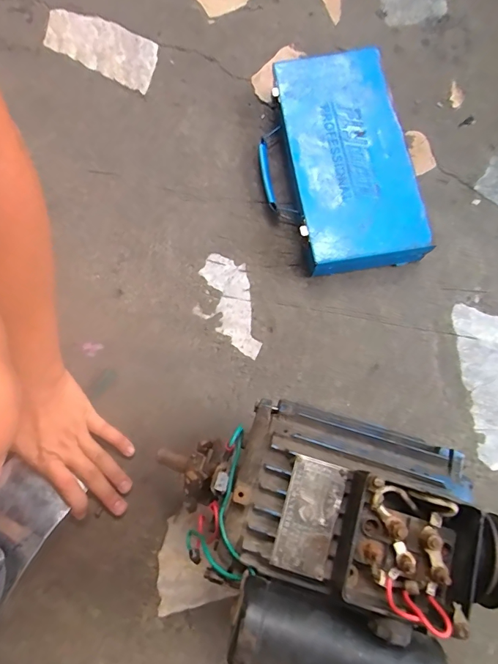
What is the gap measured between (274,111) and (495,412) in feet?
1.633

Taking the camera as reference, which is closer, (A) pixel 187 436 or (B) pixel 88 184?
(A) pixel 187 436

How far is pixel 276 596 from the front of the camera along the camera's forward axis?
0.290 meters

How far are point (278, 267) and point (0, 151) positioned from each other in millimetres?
339

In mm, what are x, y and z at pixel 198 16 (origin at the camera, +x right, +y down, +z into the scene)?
(-81, -501, 649)

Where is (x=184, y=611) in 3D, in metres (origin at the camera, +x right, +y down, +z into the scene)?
(-0.070, 0.303, 0.443)

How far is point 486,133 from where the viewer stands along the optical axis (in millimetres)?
634

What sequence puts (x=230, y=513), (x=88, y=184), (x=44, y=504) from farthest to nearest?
(x=88, y=184) > (x=44, y=504) > (x=230, y=513)

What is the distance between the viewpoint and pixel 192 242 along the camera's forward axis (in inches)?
21.92

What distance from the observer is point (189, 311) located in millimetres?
531

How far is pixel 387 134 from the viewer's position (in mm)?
535

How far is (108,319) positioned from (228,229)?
19.8 centimetres

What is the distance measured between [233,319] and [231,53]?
0.426 m

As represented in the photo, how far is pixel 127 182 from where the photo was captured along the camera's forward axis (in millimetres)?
573

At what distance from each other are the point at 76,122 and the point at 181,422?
1.500 feet

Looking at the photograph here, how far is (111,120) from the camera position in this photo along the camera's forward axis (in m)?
0.598

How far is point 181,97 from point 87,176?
185 millimetres

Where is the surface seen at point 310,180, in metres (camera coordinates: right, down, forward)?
(0.078, -0.192, 0.518)

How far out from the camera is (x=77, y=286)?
530 mm

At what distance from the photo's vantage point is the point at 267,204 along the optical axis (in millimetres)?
556

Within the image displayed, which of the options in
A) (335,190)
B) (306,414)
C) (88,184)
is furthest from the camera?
(88,184)

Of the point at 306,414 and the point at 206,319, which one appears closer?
the point at 306,414

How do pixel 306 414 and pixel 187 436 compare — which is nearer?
pixel 306 414
